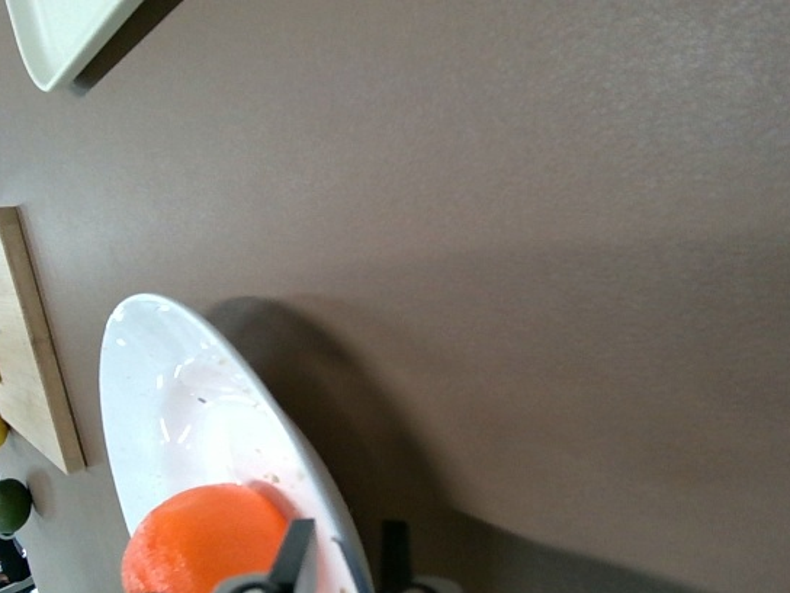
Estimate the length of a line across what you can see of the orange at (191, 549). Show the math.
Real span ~ 5.9 cm
Edges: (123, 589), (272, 503)
Span in the image = sqrt((272 - 123)**2 + (589 - 503)**2) = 172 px
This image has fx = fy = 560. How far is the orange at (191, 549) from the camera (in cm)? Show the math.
Depth = focal length * real span / span in the image = 560 * 5.9 / 172 = 19.2 cm
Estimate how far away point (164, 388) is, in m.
0.250
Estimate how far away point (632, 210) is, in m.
0.102
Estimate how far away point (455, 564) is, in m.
0.163
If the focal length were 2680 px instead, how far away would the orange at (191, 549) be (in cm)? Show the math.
Depth = focal length * real span / span in the image = 2680 * 5.9 / 172 = 91.9 cm
